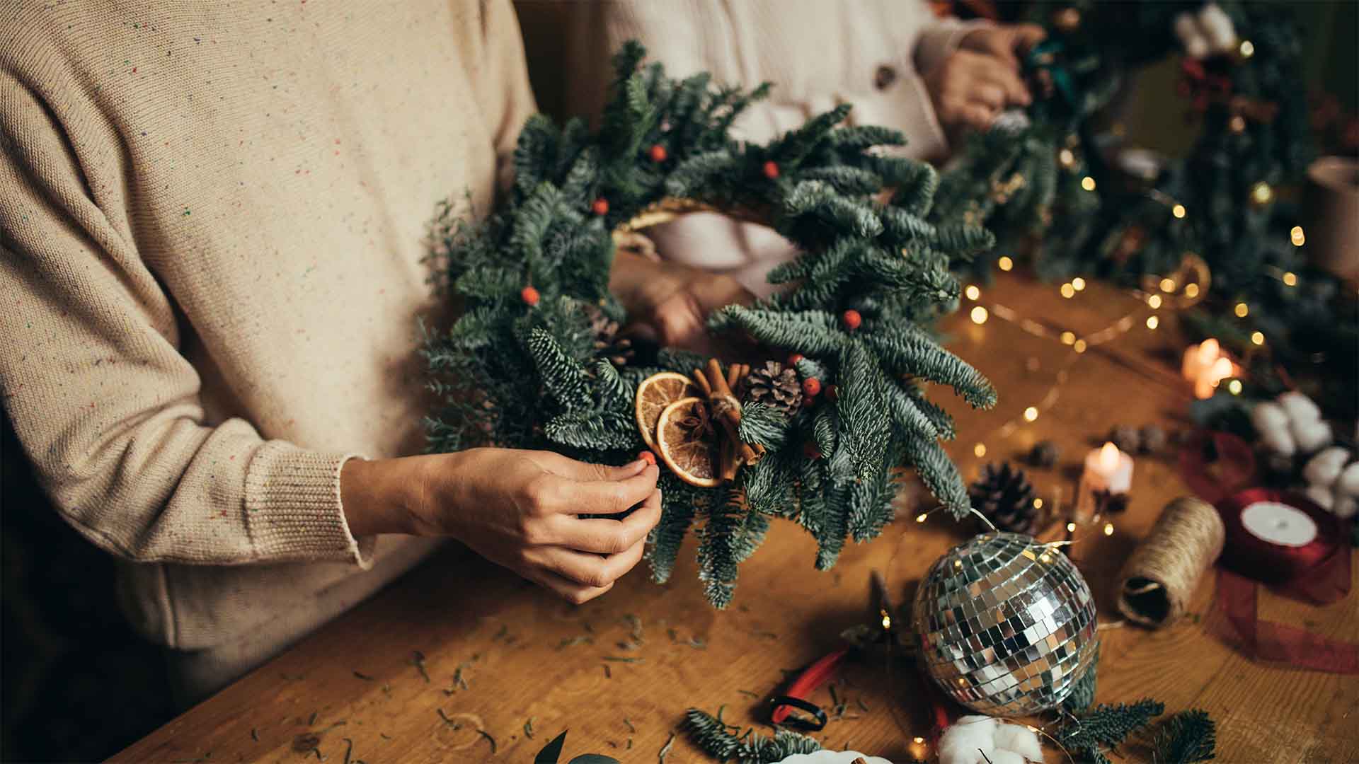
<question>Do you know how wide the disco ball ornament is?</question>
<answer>Approx. 9.9 cm</answer>
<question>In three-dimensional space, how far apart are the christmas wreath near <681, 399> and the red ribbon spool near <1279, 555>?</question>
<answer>Approx. 40.4 cm</answer>
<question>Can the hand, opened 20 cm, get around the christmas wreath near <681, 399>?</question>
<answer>No</answer>
